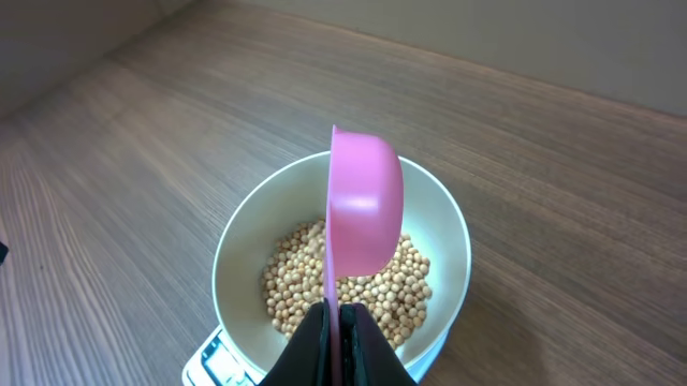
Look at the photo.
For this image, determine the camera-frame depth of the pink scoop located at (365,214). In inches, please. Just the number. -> 4.4
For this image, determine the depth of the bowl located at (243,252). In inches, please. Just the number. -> 10.3
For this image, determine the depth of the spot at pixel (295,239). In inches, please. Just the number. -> 11.3
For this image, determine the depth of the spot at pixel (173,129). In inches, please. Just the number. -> 20.5
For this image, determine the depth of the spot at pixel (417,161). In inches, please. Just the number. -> 15.1
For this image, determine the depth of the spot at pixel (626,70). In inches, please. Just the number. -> 13.7
